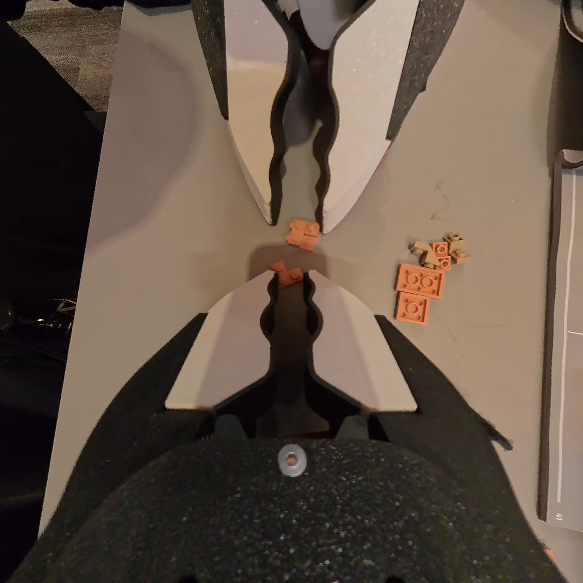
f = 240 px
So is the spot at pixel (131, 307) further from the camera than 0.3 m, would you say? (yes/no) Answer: No.
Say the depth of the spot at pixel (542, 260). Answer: Approx. 13.7 cm.
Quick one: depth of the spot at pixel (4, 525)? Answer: Approx. 14.0 cm.
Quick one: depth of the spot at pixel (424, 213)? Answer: Approx. 14.7 cm.
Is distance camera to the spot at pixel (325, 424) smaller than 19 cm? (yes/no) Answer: Yes.
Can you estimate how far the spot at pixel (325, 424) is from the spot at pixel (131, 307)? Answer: Approx. 13.7 cm.
